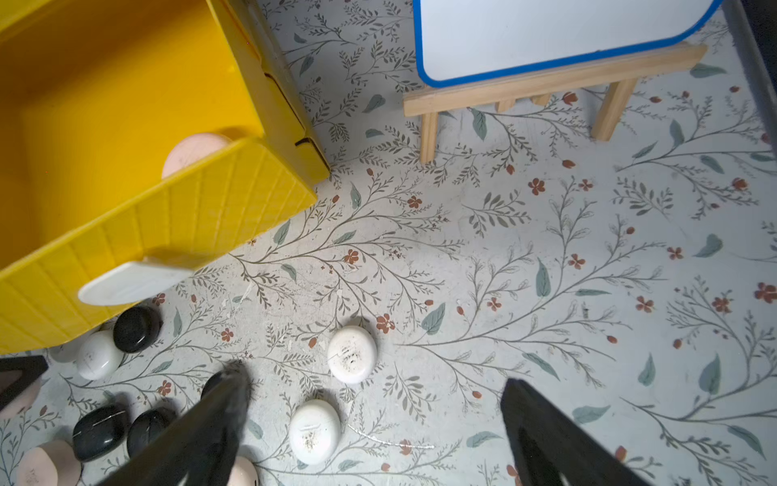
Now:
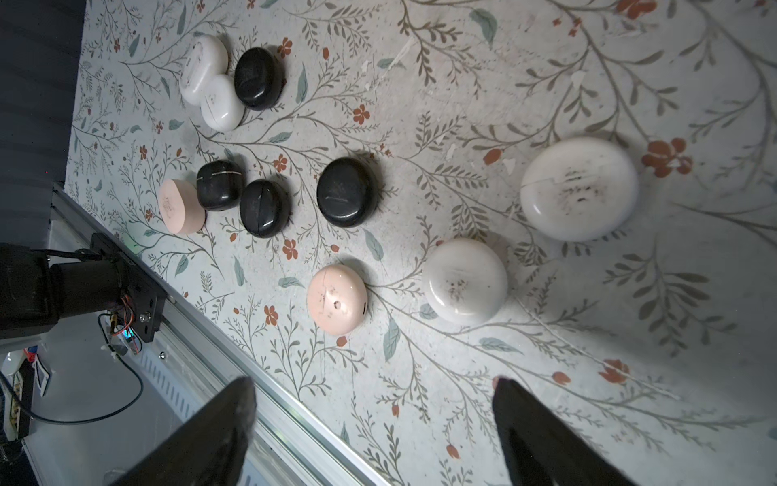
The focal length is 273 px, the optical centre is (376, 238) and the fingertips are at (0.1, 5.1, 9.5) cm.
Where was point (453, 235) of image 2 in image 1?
[304, 399]
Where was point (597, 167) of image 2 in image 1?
[353, 343]
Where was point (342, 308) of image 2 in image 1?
out of view
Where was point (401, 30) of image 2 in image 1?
[244, 279]
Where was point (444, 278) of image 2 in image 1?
[300, 435]
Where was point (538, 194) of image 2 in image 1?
[334, 364]
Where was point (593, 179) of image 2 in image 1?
[353, 349]
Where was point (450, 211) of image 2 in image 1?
[298, 383]
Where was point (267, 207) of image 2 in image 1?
[156, 434]
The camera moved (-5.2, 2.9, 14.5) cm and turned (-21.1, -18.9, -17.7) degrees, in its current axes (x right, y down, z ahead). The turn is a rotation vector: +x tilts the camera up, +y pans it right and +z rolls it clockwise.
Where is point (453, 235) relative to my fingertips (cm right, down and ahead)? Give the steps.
In image 1: (304, 399)
Lens distortion: small
Corrected for the turn = (304, 399) rotated by (21.1, 18.9, 17.7) degrees = (374, 269)
Disparity in x = 374 - 453 = -79 px
Pixels from centre = 374 - 376 = -2 px
Depth = (focal length · move right - pixels from centre · move ahead) / disparity = (273 · (-5.2) - (-2) · 14.5) / (-79) = (-1419.6 - (-29)) / (-79) = -1390.6 / (-79) = 17.6 cm
Right of the camera = (x - centre x) · depth / focal length = (453 - 376) · 17.6 / 273 = 5.0 cm
Down from the camera = (y - centre y) · depth / focal length = (235 - 238) · 17.6 / 273 = -0.2 cm
Offset = (right, down, depth) - fingertips = (5.0, -0.2, 17.6) - (0.1, 5.1, 9.5) = (4.9, -5.3, 8.1) cm
If I closed now, would that point be between the fingertips? no
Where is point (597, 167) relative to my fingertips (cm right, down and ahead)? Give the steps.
In image 1: (353, 343)
Lens distortion: small
Corrected for the turn = (353, 343) rotated by (21.1, 18.9, 17.7) degrees = (428, 242)
Disparity in x = 428 - 597 = -169 px
Pixels from centre = 428 - 376 = 52 px
Depth = (focal length · move right - pixels from centre · move ahead) / disparity = (273 · (-5.2) - 52 · 14.5) / (-169) = (-1419.6 - 754) / (-169) = -2173.6 / (-169) = 12.9 cm
Right of the camera ≈ 10.6 cm
Down from the camera ≈ -3.1 cm
Offset = (right, down, depth) - fingertips = (10.6, -3.1, 12.9) - (0.1, 5.1, 9.5) = (10.5, -8.2, 3.4) cm
If I closed now, would that point be between the fingertips? no
